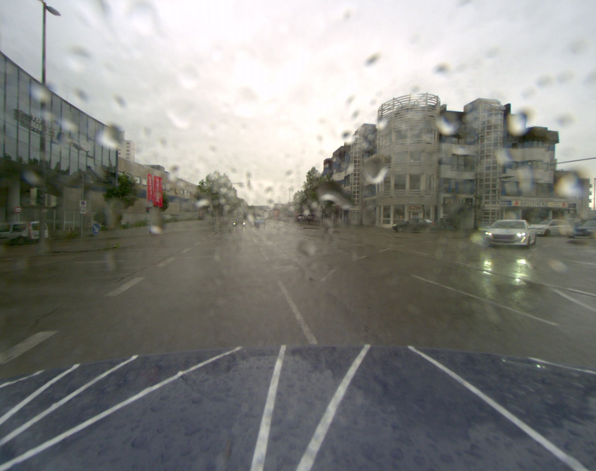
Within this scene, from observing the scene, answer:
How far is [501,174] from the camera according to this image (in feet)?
112

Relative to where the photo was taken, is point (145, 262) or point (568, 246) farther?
point (568, 246)

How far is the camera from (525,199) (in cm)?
3757

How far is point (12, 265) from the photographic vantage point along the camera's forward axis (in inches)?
337

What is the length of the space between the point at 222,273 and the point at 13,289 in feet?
15.5

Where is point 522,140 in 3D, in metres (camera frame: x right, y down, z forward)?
(31.70, -13.60, 36.52)

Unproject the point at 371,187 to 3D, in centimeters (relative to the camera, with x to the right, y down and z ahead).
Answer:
(1296, -866, 4492)

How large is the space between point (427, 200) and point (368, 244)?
71.1 ft

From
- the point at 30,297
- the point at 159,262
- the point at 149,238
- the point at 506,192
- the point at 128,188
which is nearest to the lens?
the point at 30,297

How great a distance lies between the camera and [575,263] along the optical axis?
9.81 meters

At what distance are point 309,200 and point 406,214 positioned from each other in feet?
92.8

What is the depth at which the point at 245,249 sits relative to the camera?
12.3 metres

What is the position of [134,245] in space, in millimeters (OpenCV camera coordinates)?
(-9825, 598, 14233)

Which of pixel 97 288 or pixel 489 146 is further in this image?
pixel 489 146

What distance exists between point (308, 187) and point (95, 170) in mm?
44273

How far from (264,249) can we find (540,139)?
45.0 m

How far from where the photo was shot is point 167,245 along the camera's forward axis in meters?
14.0

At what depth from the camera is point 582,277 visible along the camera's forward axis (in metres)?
7.56

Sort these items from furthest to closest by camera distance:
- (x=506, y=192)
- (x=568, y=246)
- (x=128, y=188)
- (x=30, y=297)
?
1. (x=506, y=192)
2. (x=128, y=188)
3. (x=568, y=246)
4. (x=30, y=297)

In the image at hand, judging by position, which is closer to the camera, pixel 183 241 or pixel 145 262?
pixel 145 262

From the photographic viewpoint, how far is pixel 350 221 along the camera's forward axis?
46.0 m

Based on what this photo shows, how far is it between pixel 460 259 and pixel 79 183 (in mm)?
37117

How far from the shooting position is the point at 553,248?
580 inches
